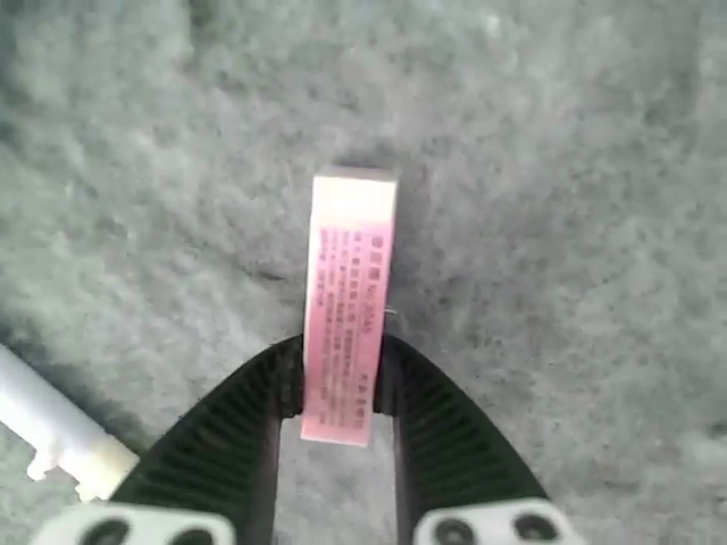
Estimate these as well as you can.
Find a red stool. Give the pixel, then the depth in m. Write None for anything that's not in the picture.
None
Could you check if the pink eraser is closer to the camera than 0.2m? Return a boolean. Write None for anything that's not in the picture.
true
